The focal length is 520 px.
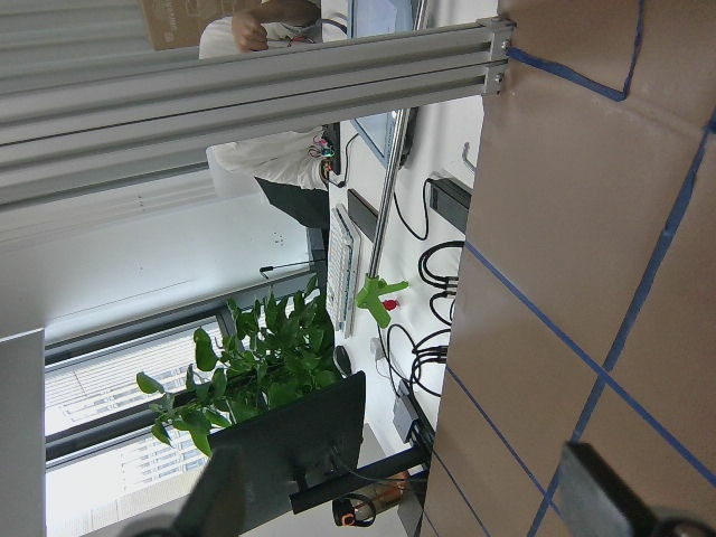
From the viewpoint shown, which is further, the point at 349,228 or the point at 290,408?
the point at 349,228

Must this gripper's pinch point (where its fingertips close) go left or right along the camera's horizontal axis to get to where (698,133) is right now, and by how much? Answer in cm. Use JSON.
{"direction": "right", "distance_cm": 21.9}

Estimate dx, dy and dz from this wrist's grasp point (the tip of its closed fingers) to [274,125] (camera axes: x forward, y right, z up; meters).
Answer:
(0.272, -0.083, 0.176)

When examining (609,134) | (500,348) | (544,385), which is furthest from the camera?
(500,348)

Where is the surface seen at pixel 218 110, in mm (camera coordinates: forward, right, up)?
(404, -110, 123)

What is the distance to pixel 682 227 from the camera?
383 millimetres

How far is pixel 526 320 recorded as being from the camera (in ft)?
1.946

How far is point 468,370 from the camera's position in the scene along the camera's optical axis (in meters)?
0.757

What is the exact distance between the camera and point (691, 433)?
1.394 feet

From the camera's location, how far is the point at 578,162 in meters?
0.457

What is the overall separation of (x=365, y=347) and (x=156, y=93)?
3.680 feet

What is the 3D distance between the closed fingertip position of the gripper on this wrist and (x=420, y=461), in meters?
1.069

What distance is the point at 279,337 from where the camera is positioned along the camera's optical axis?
3043 mm

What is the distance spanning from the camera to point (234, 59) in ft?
1.312

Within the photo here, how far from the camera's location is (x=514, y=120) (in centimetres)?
51.8

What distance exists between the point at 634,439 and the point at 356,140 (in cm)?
78.9

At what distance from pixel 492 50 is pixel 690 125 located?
190 millimetres

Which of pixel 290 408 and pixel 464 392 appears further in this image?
pixel 290 408

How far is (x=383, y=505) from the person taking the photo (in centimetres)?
132.2

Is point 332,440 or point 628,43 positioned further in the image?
point 332,440

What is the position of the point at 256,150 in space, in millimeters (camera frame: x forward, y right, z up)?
(1544, -307, 351)

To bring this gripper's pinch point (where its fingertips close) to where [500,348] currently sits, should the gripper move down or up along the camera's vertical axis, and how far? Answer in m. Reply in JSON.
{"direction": "down", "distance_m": 0.044}

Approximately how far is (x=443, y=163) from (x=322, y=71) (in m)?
0.413

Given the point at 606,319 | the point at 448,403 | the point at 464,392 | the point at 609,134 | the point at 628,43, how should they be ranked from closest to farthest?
the point at 628,43, the point at 609,134, the point at 606,319, the point at 464,392, the point at 448,403

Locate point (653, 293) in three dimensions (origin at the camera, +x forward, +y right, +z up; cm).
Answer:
(42.3, 23.9, -2.0)

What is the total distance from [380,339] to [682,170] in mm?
954

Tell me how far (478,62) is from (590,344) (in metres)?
0.290
